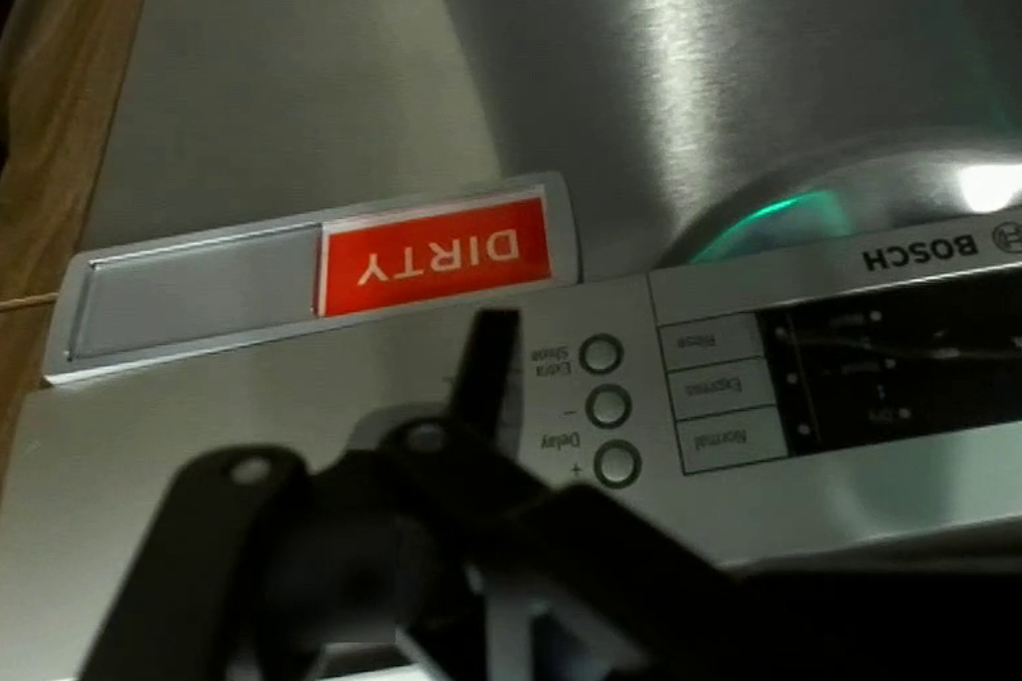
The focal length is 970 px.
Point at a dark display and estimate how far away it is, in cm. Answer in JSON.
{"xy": [900, 363], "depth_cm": 27.8}
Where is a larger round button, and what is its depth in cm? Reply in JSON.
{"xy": [617, 462], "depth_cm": 27.1}
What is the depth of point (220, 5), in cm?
43.1
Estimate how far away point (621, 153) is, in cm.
35.2
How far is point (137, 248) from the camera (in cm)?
33.9
